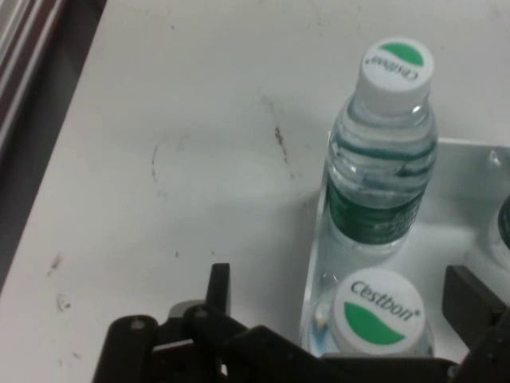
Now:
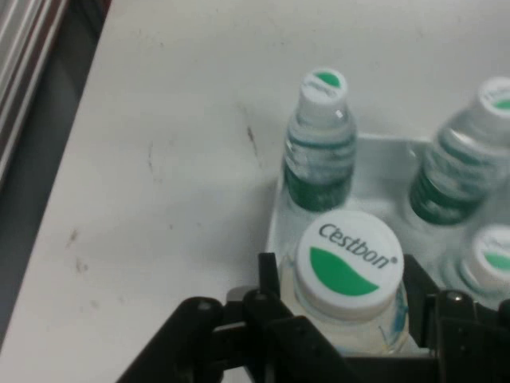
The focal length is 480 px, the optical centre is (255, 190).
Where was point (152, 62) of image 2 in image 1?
[161, 48]
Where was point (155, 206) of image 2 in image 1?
[158, 227]
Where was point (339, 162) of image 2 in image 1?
[409, 179]
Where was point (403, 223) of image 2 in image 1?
[488, 258]
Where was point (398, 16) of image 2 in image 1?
out of view
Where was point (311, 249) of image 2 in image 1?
moved
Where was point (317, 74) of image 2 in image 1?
[388, 47]
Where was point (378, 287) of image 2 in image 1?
moved
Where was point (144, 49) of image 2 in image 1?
[152, 33]
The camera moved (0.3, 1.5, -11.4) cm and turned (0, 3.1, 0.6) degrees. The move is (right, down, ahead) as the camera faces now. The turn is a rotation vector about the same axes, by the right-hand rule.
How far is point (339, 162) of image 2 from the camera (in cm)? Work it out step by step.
In image 1: (409, 179)
Lens distortion: small
With the camera's turn undone = (409, 179) rotated by (0, -3.1, -0.6) degrees = (381, 178)
Shift in x = 381 - 339 = 42 px
Pixels from centre = 381 - 255 = 126 px
Depth = (focal length × move right - pixels from centre × move ahead) / shift = (480 × 0.3 - 126 × (-11.4)) / 42 = (144 - (-1436.4)) / 42 = 1580.4 / 42 = 37.6 cm
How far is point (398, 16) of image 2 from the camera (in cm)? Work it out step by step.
In image 1: out of view, so can't triangulate
Depth ≈ 59.7 cm
